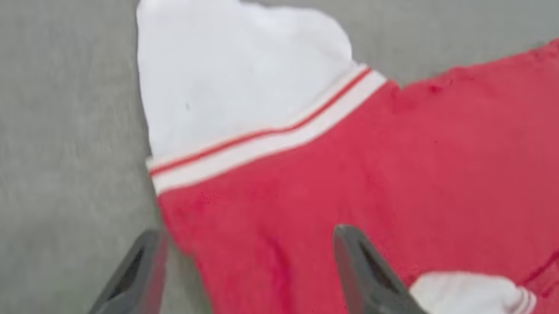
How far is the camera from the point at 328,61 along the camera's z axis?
0.28 m

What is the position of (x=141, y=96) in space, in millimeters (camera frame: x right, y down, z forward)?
(-75, -33, 225)

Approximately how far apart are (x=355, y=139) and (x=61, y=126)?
166 mm

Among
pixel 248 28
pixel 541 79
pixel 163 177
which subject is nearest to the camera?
pixel 163 177

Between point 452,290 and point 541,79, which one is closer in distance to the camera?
point 452,290

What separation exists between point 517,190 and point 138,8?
285mm

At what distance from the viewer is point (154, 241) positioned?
0.312ft

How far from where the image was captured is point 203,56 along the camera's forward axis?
24.9 cm

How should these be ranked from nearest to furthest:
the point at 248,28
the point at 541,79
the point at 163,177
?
1. the point at 163,177
2. the point at 248,28
3. the point at 541,79

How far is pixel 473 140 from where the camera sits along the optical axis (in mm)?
313

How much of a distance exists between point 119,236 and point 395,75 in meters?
0.23

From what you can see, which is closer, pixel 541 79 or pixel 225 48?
pixel 225 48

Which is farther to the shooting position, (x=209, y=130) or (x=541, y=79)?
(x=541, y=79)

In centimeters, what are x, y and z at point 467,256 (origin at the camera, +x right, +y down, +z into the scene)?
(11.3, 6.0, 25.8)

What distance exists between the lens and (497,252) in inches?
10.66

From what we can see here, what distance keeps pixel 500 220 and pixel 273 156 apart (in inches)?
6.48

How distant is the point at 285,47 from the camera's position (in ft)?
0.90

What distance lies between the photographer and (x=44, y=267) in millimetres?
169

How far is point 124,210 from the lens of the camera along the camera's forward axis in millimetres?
193

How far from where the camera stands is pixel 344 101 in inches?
10.56

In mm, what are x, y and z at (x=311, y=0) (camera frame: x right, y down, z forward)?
(24, -121, 331)

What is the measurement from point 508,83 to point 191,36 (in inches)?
10.74

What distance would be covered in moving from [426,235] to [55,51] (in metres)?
0.23
